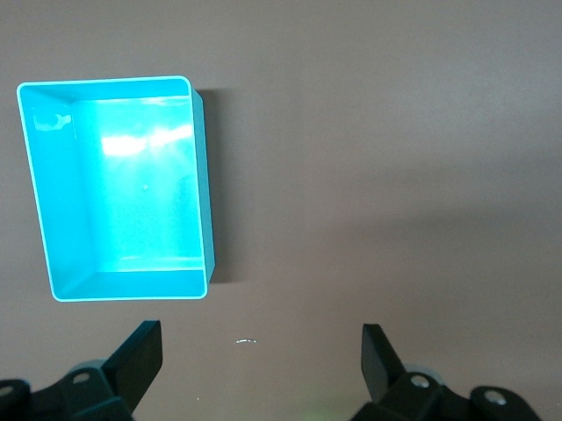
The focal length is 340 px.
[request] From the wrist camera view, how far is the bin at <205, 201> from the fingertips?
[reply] 16.1 inches
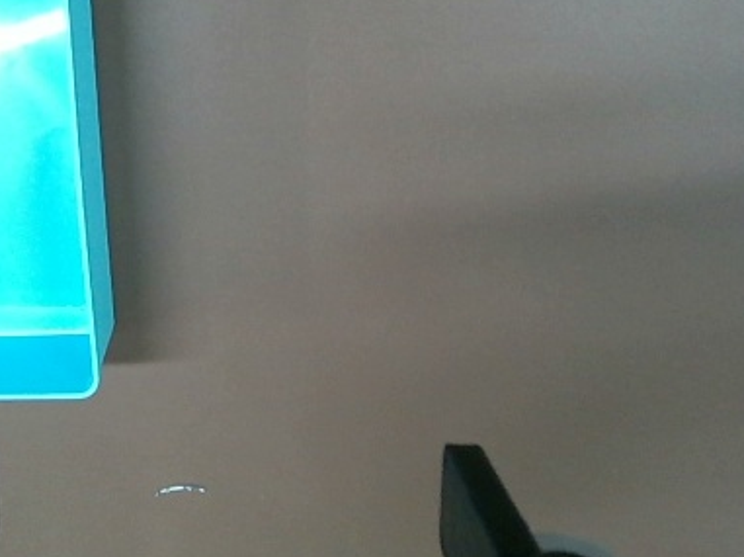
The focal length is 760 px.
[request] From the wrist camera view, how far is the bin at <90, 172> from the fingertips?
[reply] 16.8 inches
